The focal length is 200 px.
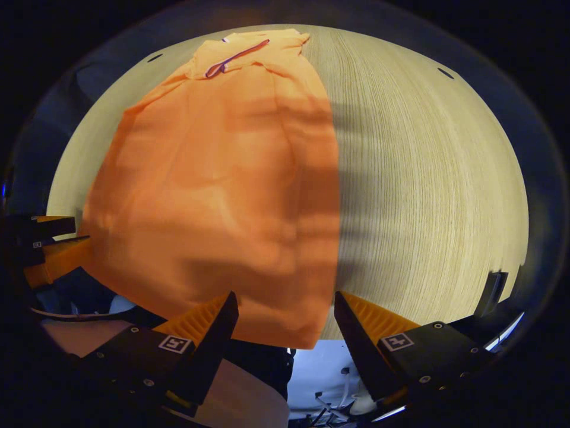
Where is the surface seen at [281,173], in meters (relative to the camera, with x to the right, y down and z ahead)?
(-0.003, -0.037, 0.151)

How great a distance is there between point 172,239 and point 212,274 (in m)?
0.051

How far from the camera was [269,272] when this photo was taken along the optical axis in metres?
0.139

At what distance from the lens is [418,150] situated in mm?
152

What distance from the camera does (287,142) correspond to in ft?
0.511

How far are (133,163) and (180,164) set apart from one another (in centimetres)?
7.6

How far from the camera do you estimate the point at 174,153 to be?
6.32 inches

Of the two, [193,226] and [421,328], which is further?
[193,226]

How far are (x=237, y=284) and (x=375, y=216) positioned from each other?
0.129 meters

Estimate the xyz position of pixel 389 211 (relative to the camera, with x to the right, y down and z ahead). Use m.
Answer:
(0.088, -0.003, 0.144)

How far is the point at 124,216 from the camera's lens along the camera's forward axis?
153 mm

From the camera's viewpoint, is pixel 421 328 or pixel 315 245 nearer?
pixel 421 328

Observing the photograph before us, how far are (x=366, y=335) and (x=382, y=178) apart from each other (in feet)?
0.450

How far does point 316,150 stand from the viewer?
15.4 centimetres

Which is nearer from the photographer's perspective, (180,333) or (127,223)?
(180,333)

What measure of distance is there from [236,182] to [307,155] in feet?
0.212

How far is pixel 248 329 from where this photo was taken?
13.8 cm

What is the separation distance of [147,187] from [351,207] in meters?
0.196

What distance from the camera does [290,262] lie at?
0.460 ft

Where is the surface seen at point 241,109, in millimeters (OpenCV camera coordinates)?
(-43, -121, 164)

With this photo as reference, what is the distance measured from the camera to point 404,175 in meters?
0.148
